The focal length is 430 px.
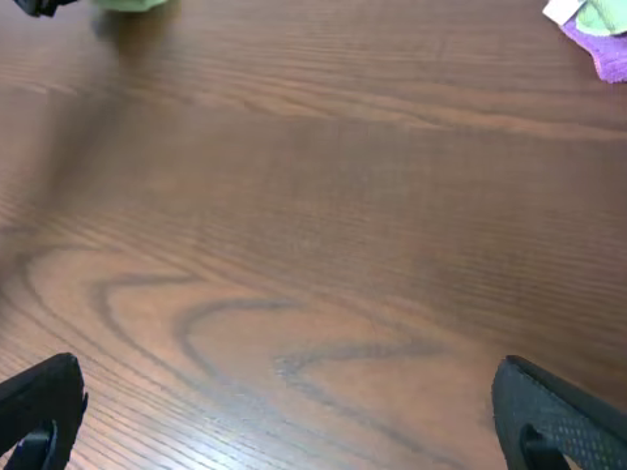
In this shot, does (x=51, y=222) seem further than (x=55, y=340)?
Yes

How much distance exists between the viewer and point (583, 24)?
0.363 m

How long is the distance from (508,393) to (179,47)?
1.727 ft

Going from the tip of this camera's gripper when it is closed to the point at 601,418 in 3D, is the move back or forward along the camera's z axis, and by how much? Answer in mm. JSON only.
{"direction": "back", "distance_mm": 26}

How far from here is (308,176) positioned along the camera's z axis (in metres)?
0.372

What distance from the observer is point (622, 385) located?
0.256 metres

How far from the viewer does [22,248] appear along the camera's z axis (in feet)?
1.359

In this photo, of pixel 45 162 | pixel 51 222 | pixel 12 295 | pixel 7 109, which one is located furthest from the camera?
pixel 7 109

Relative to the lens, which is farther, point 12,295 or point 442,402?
point 12,295

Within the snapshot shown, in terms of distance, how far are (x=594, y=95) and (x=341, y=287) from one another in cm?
24.9

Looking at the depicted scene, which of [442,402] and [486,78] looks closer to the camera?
[442,402]

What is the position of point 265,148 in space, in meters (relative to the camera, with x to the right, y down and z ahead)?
(-0.046, -0.082, 0.398)

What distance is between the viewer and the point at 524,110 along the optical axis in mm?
353

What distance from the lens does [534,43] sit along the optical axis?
380mm

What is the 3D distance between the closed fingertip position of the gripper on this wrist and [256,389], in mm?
221

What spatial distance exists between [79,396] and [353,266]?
248 millimetres

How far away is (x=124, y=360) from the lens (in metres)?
0.333

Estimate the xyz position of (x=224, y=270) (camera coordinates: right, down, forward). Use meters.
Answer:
(-0.075, 0.030, 0.349)

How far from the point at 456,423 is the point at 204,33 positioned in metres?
0.483

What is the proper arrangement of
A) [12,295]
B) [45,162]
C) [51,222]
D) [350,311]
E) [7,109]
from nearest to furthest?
[350,311] < [12,295] < [51,222] < [45,162] < [7,109]

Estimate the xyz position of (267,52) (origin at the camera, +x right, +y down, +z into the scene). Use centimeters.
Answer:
(-5.1, -19.9, 45.8)

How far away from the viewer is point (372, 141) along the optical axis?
1.225 ft

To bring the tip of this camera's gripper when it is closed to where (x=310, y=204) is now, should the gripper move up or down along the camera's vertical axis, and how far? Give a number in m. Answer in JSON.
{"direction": "up", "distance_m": 0.060}

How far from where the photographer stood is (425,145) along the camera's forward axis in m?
0.359

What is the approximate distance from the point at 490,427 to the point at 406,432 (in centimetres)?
4.9

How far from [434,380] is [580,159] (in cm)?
19.5

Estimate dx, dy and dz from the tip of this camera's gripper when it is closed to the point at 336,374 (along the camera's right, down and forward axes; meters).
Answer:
(0.022, 0.061, 0.198)
